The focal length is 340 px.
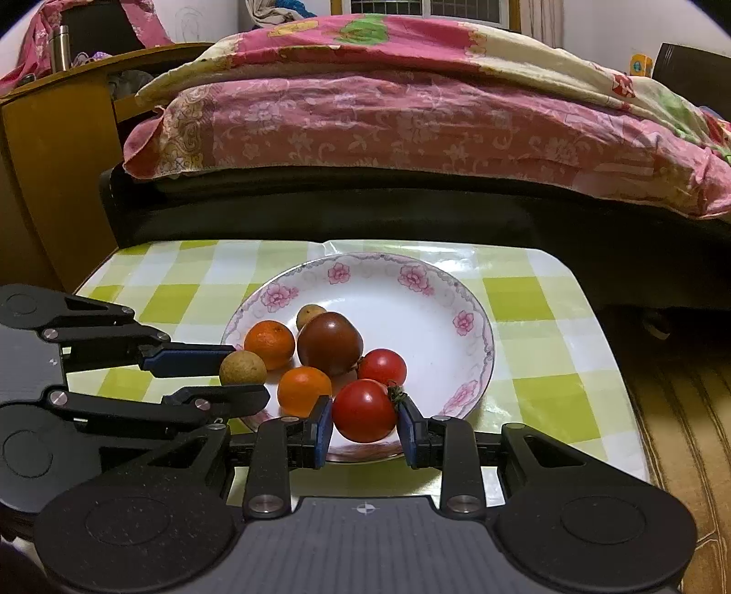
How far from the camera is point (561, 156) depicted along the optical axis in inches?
11.40

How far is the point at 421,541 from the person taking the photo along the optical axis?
47mm

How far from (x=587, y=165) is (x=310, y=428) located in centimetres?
38.2

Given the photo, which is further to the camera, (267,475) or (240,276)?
(240,276)

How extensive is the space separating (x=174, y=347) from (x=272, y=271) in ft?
0.58

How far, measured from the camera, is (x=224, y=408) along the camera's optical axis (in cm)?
14.0

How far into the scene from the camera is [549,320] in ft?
0.83

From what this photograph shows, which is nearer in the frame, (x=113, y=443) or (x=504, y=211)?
(x=113, y=443)

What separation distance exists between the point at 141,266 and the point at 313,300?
24.0 cm

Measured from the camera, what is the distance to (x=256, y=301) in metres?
0.25

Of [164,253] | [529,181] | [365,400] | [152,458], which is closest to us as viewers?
[152,458]

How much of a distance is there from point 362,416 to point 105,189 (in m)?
0.43

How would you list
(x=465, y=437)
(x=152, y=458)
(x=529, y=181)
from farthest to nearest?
(x=529, y=181) > (x=465, y=437) > (x=152, y=458)

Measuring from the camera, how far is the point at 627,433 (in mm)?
172

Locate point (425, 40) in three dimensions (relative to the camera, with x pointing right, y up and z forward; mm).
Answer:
(72, 350, 309)

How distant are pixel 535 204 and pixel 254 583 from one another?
38.8 centimetres

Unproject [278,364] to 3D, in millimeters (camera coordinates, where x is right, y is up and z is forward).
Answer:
(-58, -28, 217)

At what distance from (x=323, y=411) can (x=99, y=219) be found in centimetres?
85.6

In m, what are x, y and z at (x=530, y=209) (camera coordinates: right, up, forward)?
(0.179, 0.123, 0.328)

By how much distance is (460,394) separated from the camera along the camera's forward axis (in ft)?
0.62

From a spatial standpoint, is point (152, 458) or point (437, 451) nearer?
point (152, 458)

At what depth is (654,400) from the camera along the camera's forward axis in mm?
466

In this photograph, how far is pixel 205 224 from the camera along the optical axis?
360 mm
